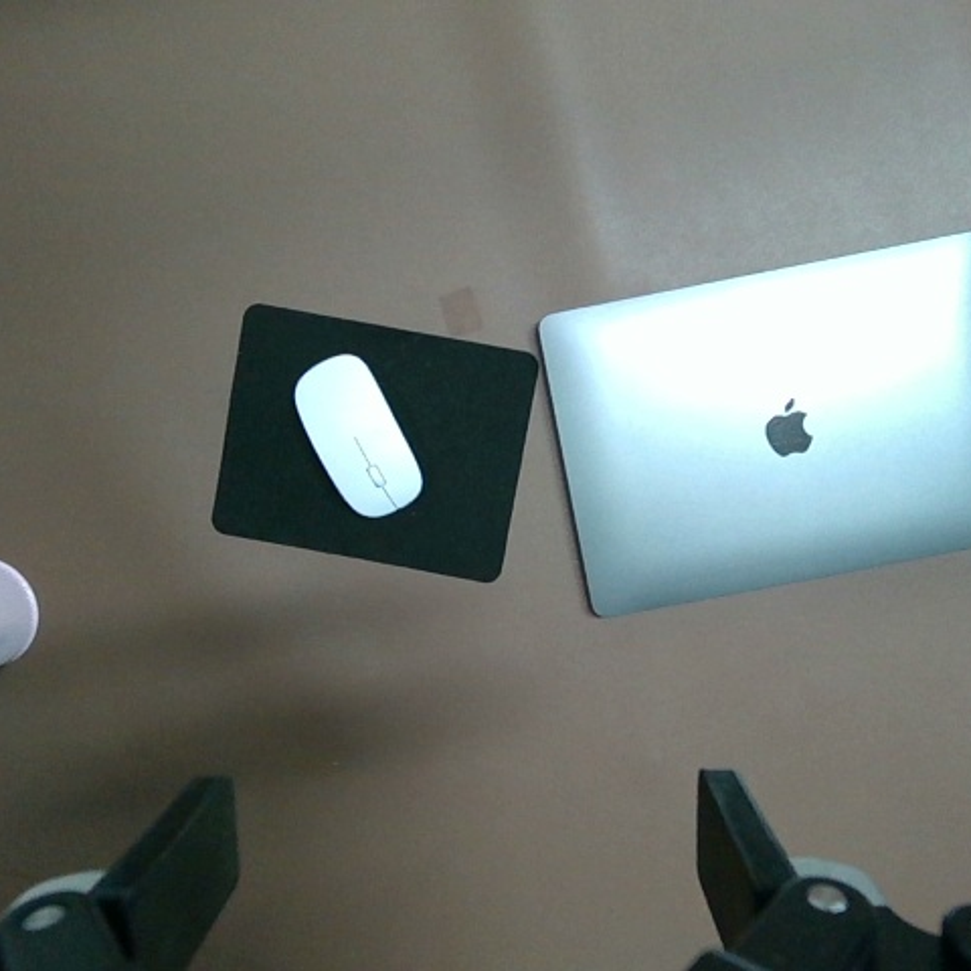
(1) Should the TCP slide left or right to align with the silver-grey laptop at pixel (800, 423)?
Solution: right
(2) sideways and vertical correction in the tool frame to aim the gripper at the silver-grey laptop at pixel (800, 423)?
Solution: right: 7.8 inches, up: 3.1 inches
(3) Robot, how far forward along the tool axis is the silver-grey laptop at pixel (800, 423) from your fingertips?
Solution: 14.6 inches
